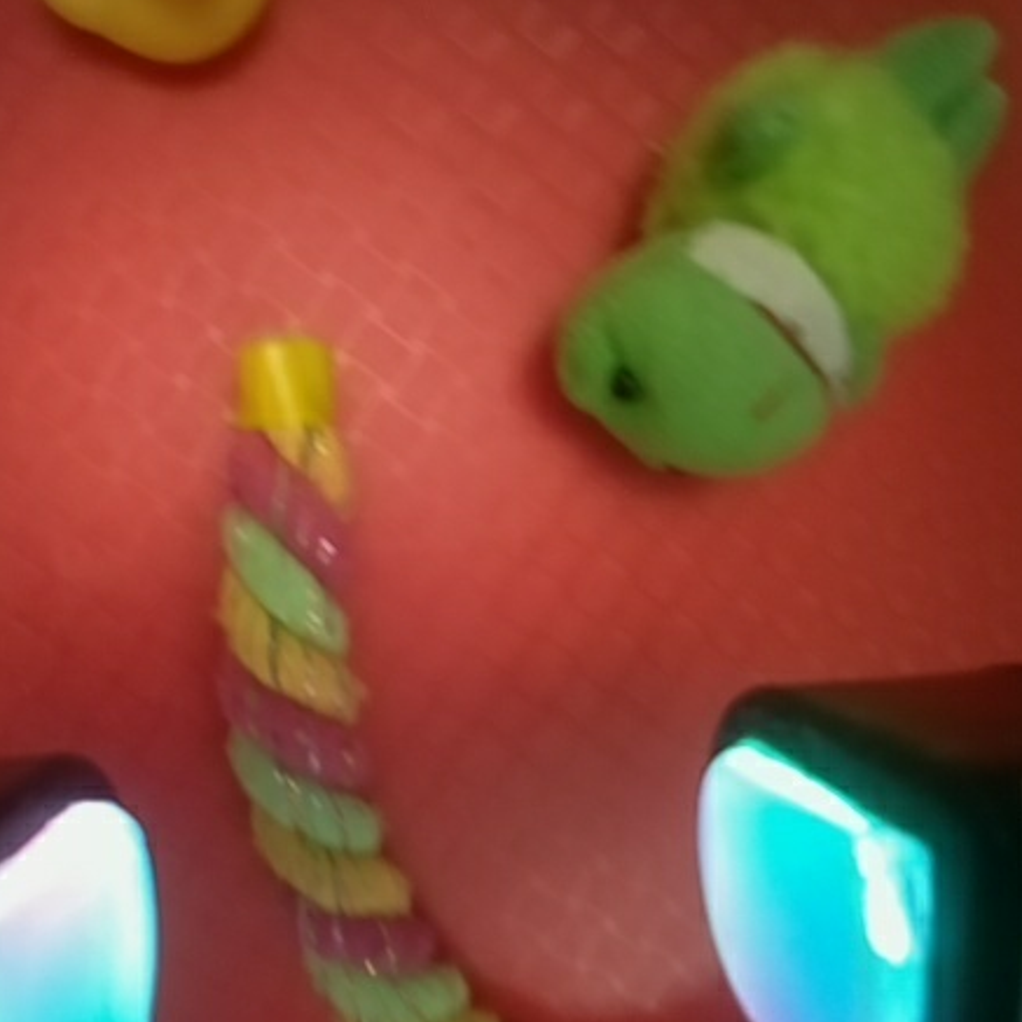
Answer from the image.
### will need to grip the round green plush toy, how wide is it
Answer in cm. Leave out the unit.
4.2

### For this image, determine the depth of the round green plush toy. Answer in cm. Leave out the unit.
9.2

